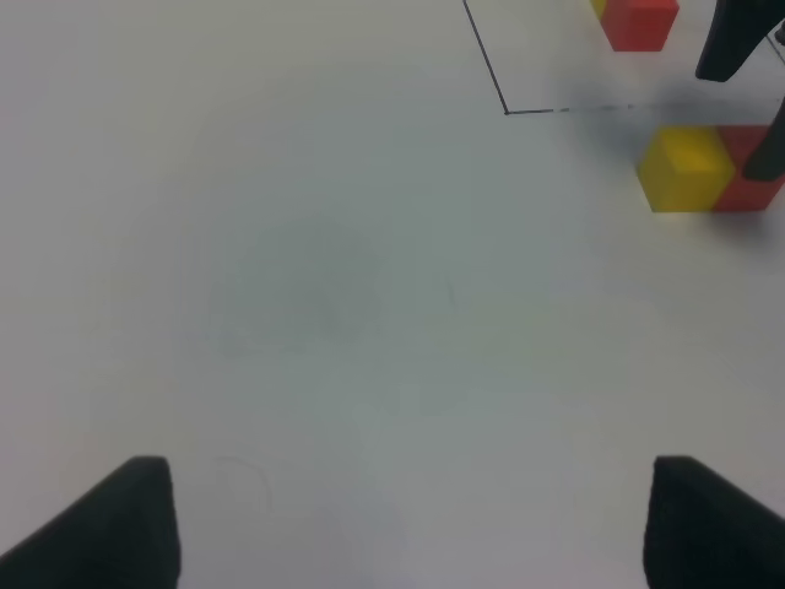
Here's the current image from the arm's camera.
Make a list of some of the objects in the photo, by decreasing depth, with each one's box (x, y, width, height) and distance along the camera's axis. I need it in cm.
1. red cube: [713, 125, 72, 87], 47.5 cm
2. yellow cube: [638, 126, 97, 86], 45.9 cm

